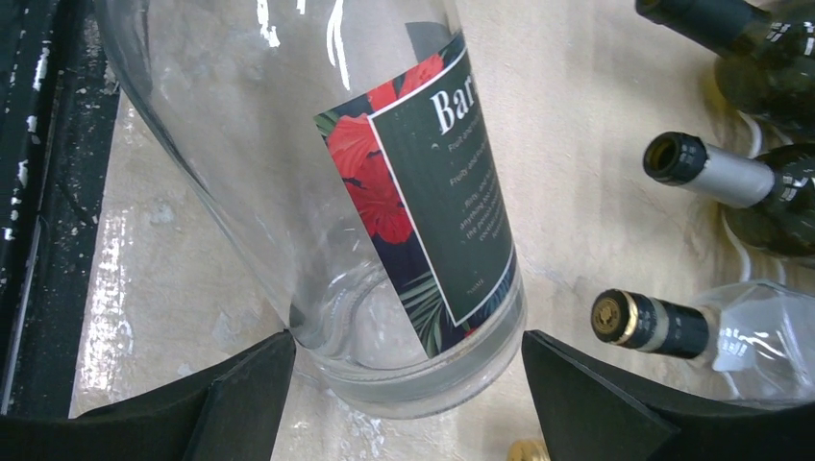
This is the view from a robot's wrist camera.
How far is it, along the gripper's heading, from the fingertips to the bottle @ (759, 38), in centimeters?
Counting only the direction the gripper points, the bottle @ (759, 38) is ahead of the jaw tips by 17.1 cm.

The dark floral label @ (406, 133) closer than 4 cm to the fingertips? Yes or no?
no

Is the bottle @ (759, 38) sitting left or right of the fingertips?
From the hand's current position, the bottle @ (759, 38) is to the right.

